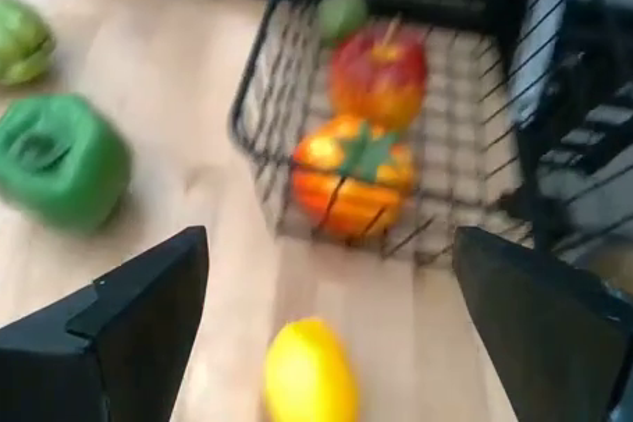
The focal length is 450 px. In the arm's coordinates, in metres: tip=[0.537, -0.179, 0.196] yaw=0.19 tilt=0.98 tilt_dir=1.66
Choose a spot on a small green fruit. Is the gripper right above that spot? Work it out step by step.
Small green fruit: at (341, 17)
Where the gripper would land: (269, 384)
Gap right in the picture: about 0.053 m
Gap up in the picture: about 0.304 m
Picture right, in the arm's axes = (cos(yaw), sin(yaw)) = (cos(0.19), sin(0.19)) = (0.982, 0.189)
Picture up, in the arm's axes = (-sin(yaw), cos(yaw)) = (-0.189, 0.982)
Move = gap right * picture right + gap up * picture up = 0.053 * (0.982, 0.189) + 0.304 * (-0.189, 0.982) = (-0.005, 0.309) m
Goal = tip + move = (0.537, -0.179) + (-0.005, 0.309) = (0.532, 0.130) m
Distance to move = sqrt((-0.005)^2 + 0.309^2) = 0.309 m
Lined up (within 0.02 m)? 0.309 >= 0.02, so no
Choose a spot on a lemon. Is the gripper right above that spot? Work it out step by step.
Lemon: at (310, 389)
Where the gripper would land: (269, 384)
Gap right in the picture: about 0.020 m
Gap up in the picture: about -0.004 m
Picture right, in the arm's axes = (cos(yaw), sin(yaw)) = (cos(0.19), sin(0.19)) = (0.982, 0.189)
Picture up, in the arm's axes = (-sin(yaw), cos(yaw)) = (-0.189, 0.982)
Move = gap right * picture right + gap up * picture up = 0.020 * (0.982, 0.189) + (-0.004) * (-0.189, 0.982) = (0.020, 0.000) m
Goal = tip + move = (0.537, -0.179) + (0.020, 0.000) = (0.557, -0.179) m
Distance to move = sqrt(0.020^2 + 0.000^2) = 0.02000 m
Lined up (within 0.02 m)? 0.02000 >= 0.02, so no
